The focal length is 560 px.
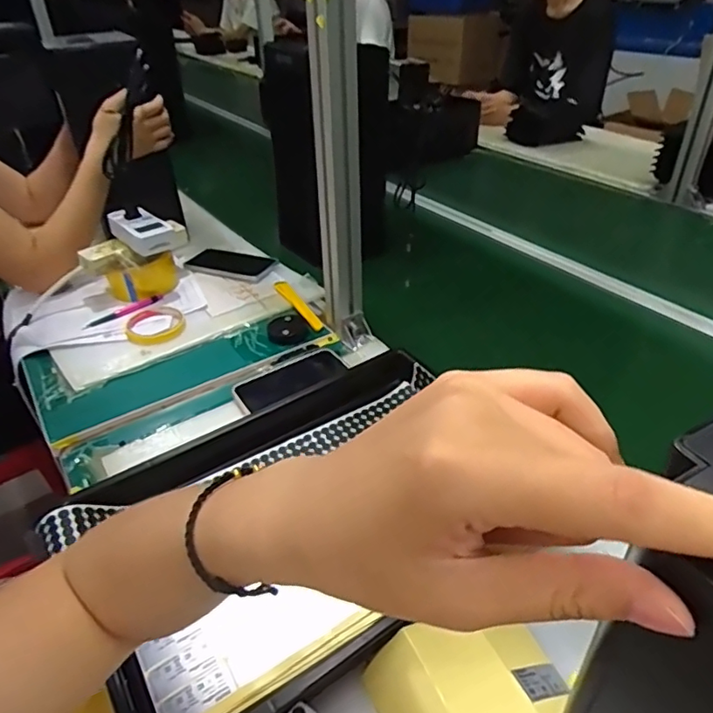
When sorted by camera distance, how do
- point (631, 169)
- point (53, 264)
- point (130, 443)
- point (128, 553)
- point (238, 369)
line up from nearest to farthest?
1. point (128, 553)
2. point (130, 443)
3. point (238, 369)
4. point (53, 264)
5. point (631, 169)

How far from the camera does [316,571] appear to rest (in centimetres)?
18.2

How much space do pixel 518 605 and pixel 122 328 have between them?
0.809 meters

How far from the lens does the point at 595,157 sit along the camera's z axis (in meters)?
1.496

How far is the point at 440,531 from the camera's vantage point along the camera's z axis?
5.71 inches

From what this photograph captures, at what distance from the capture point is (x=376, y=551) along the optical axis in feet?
0.531

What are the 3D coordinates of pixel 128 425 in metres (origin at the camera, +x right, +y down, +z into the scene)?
(-0.282, 0.085, 0.694)

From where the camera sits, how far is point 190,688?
0.415 metres

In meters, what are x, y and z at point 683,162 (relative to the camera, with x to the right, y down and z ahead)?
(0.708, -0.421, 1.213)

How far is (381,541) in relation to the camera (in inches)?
6.24

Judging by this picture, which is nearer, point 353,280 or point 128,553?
point 128,553

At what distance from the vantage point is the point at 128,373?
2.528 ft

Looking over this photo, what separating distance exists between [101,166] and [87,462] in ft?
1.667

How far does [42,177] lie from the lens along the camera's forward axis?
4.017ft

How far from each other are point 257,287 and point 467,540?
83.9 cm

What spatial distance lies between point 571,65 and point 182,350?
70.25 inches

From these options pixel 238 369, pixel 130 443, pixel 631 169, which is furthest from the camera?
pixel 631 169

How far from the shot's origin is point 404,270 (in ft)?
3.382

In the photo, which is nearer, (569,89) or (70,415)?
(70,415)

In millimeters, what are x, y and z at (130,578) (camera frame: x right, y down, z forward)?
(-125, 123, 311)

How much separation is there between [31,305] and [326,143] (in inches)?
23.78

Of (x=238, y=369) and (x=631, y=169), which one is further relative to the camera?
(x=631, y=169)

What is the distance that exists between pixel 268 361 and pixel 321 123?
0.324 metres
